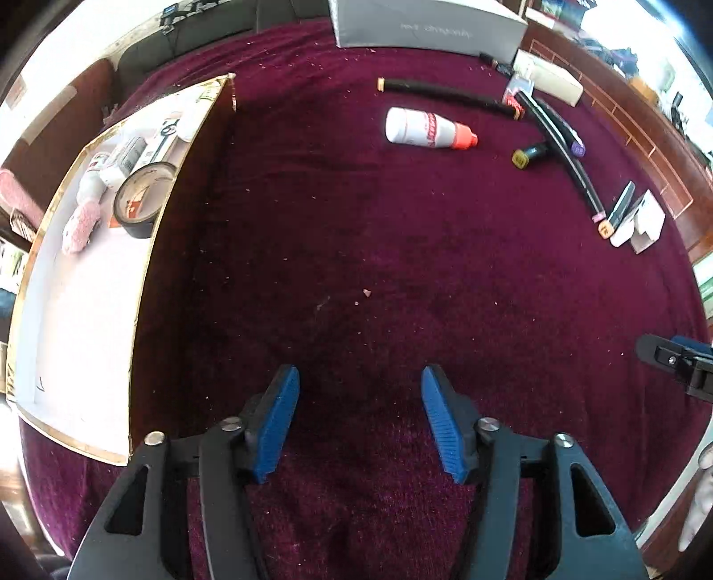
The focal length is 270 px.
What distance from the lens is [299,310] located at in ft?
0.45

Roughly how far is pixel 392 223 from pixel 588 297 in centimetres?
14.3

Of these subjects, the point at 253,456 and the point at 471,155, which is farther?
the point at 471,155

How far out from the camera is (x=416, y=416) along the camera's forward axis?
0.387 feet

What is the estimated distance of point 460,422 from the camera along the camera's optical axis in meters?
0.08

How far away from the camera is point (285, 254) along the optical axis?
14.8 centimetres

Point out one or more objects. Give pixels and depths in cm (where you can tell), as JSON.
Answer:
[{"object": "grey box", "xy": [424, 26]}, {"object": "tray", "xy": [147, 249]}, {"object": "tape roll", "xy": [140, 200], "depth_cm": 14.9}]

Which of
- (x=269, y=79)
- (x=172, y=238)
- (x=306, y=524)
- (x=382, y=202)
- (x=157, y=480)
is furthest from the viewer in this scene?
(x=269, y=79)

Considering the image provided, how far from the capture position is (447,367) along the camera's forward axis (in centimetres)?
12.5

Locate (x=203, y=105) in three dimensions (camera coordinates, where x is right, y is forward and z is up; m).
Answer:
(-0.137, 0.168, 0.175)

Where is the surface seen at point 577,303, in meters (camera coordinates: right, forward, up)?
(0.142, 0.135, 0.000)

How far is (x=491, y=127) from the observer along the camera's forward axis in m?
0.19

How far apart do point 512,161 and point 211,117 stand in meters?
0.24

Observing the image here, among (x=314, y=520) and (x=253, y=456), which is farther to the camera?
(x=314, y=520)

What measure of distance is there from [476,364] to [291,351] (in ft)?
0.30

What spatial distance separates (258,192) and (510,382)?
19.0 centimetres

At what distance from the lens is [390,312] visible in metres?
0.14

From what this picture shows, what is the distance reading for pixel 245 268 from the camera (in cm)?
14.5
